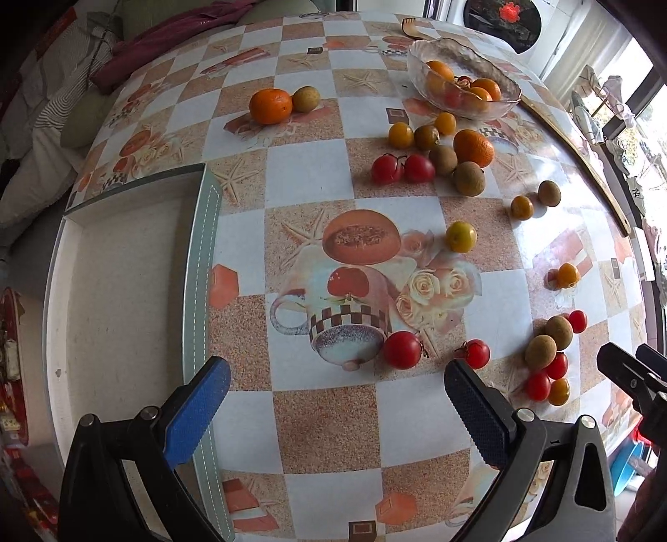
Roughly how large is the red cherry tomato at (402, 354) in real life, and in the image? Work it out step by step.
Actual span ≈ 2.3 cm
Edge pixels: (402, 330), (402, 369)
Span in the image = 369 - 330 = 39 px
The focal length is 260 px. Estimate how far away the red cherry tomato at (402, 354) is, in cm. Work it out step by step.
Distance from the camera = focal length * actual span / span in the image = 260 * 2.3 / 39 = 15.3 cm
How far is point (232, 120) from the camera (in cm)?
20.4
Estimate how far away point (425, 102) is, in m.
0.207
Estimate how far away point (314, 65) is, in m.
0.224
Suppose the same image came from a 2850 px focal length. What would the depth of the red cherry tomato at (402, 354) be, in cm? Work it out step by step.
Distance from the camera = focal length * actual span / span in the image = 2850 * 2.3 / 39 = 168.1 cm
